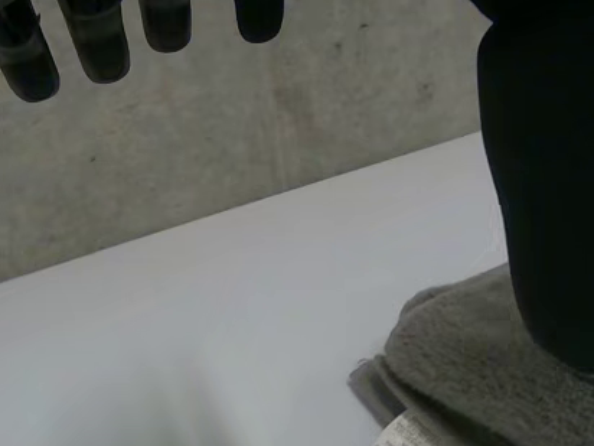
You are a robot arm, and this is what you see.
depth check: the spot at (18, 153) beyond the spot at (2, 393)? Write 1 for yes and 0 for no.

1

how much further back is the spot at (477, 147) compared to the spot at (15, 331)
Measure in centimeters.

The gap is 23.9 centimeters.

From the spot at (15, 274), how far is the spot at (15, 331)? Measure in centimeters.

Roughly 14.3 centimeters in a straight line.

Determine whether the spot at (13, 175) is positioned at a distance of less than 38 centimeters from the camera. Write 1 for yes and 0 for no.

0

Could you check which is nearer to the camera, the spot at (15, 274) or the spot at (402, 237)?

the spot at (402, 237)

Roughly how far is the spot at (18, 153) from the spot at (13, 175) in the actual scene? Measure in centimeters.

Around 2.3 centimeters, point to point.

